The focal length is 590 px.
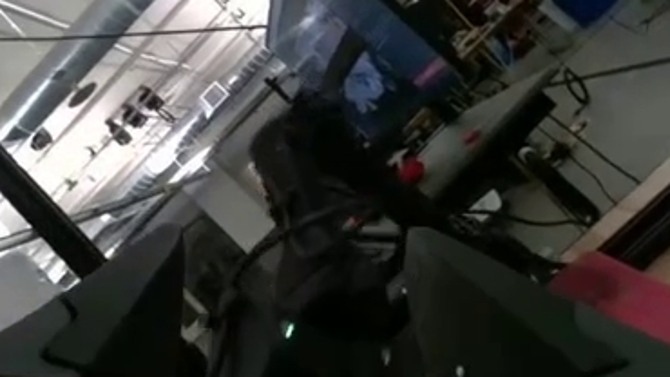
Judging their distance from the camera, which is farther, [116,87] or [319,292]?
[116,87]

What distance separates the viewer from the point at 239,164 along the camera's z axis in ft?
17.212

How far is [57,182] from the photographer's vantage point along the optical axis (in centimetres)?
473.4

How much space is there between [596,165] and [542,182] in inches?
78.55

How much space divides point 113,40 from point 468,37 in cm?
316.4

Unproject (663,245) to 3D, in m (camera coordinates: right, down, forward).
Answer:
(0.365, 0.062, 0.733)

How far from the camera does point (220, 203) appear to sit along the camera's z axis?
5143 mm

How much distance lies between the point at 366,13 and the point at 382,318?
0.774 meters

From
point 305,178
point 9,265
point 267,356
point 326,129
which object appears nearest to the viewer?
point 267,356

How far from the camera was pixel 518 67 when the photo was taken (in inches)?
213.71

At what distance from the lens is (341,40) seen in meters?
1.247

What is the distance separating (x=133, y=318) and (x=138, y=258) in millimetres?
18

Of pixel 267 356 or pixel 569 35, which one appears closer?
pixel 267 356

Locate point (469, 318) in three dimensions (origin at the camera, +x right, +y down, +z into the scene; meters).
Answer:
(0.018, 0.018, 0.087)

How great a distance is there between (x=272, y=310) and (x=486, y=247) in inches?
15.77

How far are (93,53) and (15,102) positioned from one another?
1.924ft

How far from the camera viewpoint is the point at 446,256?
9.6 centimetres

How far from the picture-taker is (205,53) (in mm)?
5279

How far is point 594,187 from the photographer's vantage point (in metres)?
3.348

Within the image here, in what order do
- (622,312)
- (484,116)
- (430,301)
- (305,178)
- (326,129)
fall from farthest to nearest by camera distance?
(484,116) → (622,312) → (326,129) → (305,178) → (430,301)

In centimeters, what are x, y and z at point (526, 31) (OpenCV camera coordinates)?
(164.7, -138.3, 539.1)

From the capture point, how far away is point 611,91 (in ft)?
14.258
